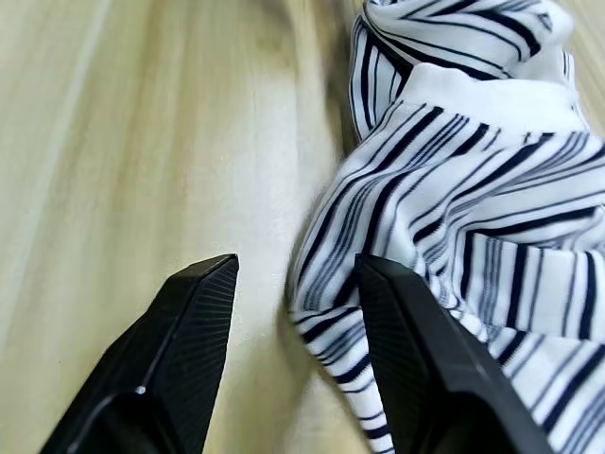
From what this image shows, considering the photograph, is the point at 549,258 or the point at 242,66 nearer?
the point at 549,258

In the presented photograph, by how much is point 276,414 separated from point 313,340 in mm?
27

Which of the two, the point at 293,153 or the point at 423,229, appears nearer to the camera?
the point at 423,229

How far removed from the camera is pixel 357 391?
106 mm

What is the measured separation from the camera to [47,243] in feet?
0.340

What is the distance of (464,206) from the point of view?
0.107 metres

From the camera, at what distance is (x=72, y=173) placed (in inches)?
4.50

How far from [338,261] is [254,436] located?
0.215 ft

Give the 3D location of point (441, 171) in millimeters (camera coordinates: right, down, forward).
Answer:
(50, -25, 102)

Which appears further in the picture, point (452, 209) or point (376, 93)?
point (376, 93)

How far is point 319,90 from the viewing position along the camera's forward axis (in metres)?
0.165

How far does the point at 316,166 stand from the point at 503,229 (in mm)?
86

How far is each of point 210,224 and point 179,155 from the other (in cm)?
3.7

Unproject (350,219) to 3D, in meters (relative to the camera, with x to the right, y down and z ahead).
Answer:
(0.018, -0.009, 0.107)

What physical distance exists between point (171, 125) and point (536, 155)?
0.149 meters

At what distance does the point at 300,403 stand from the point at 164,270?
70 millimetres

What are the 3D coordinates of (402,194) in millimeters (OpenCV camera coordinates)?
(36, -17, 102)

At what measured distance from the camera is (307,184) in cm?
14.1

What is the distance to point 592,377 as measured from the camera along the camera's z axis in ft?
0.353

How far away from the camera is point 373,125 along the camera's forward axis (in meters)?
0.146

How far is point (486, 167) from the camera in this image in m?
0.102
